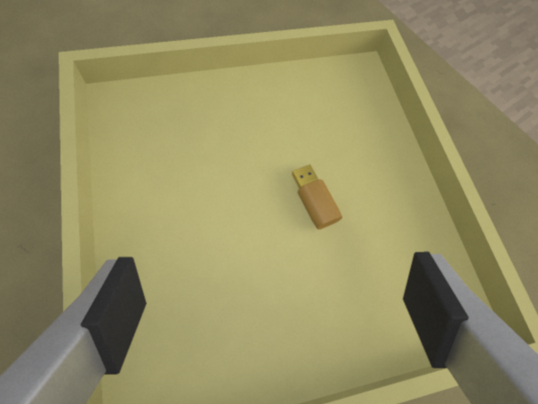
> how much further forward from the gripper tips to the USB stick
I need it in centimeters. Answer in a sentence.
Ignoring sideways offset, the USB stick is ahead of the fingertips along the approach axis by 7.3 centimetres.
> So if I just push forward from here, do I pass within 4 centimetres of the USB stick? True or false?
true
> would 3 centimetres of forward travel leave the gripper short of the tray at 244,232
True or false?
true
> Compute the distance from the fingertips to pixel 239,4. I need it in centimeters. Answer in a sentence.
Measured at the fingertips, my distance to pixel 239,4 is 23.1 centimetres.
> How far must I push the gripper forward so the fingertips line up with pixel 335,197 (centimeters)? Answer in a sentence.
Projected onto the approach axis, the distance from the fingertips to pixel 335,197 comes to 8.4 centimetres.
